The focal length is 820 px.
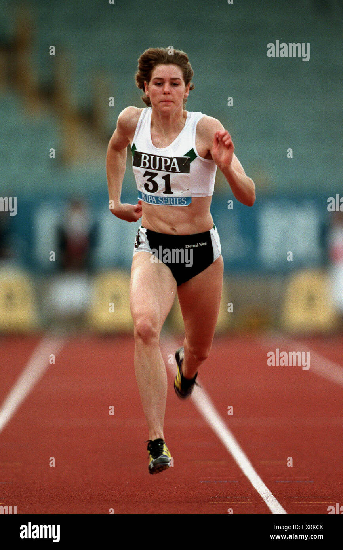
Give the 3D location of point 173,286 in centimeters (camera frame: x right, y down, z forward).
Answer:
(1, 6, 468)

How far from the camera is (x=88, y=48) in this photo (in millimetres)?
17812

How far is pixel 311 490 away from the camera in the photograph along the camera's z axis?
4.64m

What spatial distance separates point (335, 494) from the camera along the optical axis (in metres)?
4.53

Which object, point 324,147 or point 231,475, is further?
point 324,147

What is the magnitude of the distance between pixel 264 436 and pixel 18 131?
12.3 m

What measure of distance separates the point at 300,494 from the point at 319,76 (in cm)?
1449

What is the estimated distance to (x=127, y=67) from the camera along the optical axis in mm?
17766

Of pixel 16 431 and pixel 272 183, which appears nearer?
pixel 16 431

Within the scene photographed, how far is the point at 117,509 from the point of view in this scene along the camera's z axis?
4203 millimetres

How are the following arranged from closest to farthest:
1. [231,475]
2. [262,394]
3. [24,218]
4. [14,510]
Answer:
1. [14,510]
2. [231,475]
3. [262,394]
4. [24,218]

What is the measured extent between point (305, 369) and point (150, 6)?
410 inches

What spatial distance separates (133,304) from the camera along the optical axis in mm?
4398

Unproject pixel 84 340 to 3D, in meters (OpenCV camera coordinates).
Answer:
(-1.47, 1.10, 13.80)

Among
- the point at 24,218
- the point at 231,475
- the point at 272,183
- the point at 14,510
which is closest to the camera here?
the point at 14,510

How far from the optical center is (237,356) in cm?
1191

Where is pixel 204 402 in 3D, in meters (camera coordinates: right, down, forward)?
(0.34, 1.30, 8.34)

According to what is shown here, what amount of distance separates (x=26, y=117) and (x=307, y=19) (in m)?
6.42

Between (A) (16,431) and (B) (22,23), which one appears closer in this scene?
(A) (16,431)

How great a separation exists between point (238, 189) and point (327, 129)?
13834 millimetres

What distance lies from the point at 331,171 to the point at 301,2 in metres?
3.76

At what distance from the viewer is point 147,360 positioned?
436cm

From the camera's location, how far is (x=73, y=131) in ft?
57.2
